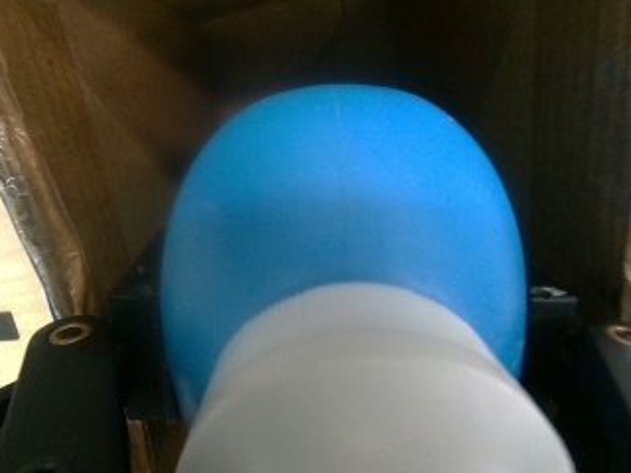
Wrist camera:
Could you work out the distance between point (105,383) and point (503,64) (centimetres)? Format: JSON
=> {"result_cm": 10.5}
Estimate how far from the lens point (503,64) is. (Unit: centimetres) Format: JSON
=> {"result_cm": 10.2}
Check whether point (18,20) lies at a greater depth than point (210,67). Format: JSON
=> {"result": false}
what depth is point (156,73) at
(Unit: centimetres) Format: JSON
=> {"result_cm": 12.9}
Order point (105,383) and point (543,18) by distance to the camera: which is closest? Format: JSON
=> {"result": "point (105,383)"}
